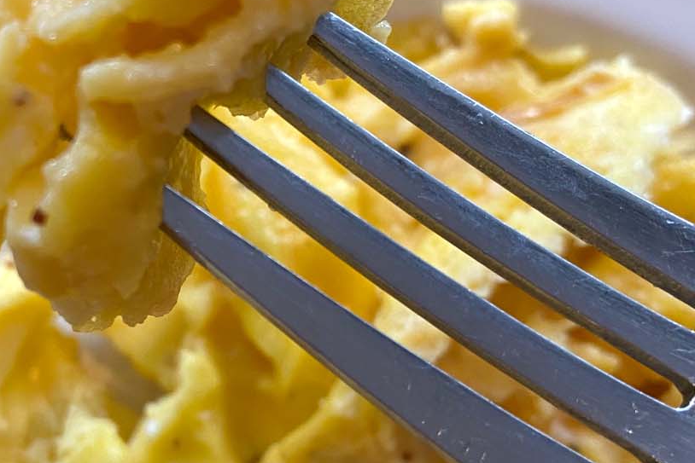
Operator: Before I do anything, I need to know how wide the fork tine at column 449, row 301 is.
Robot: 0.3 cm
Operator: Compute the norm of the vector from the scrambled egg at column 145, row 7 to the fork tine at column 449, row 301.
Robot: 2.8 cm
